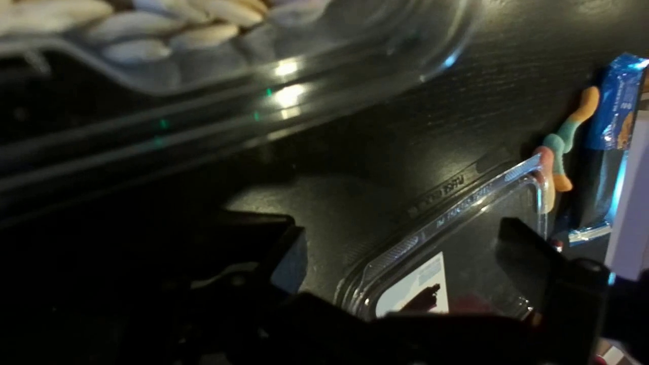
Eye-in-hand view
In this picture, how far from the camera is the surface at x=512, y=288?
275 millimeters
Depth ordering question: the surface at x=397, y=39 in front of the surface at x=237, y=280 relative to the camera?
No
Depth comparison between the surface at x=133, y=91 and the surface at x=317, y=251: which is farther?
The surface at x=317, y=251
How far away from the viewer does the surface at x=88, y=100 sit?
102 millimeters
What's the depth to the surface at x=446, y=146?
193 millimeters
